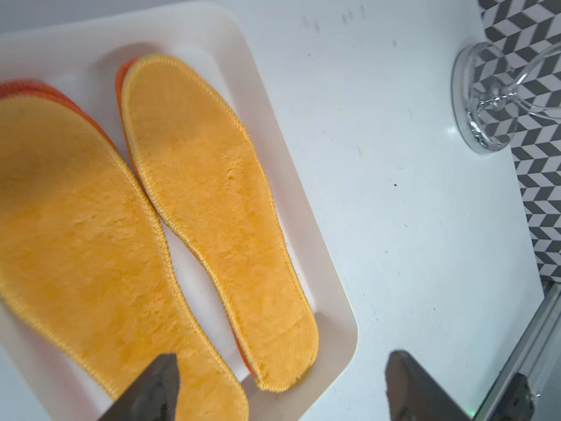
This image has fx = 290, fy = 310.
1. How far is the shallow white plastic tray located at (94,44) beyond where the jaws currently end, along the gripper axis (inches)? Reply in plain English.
The approach depth from the fingertips to the shallow white plastic tray located at (94,44) is about 5.5 inches.
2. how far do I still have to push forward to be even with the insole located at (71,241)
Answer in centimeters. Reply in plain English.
The along-axis distance from the fingertips to the insole located at (71,241) works out to 7.5 centimeters.
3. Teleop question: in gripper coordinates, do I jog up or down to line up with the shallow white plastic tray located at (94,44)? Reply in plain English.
For pointing at the shallow white plastic tray located at (94,44), the required vertical shift in the end effector's frame is up.
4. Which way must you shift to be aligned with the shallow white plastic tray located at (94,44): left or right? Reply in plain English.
To center on the shallow white plastic tray located at (94,44), the arm must translate left.
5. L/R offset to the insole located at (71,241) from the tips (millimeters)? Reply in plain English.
The lateral shift required before the jaws line up with the insole located at (71,241) is 110 millimeters left.
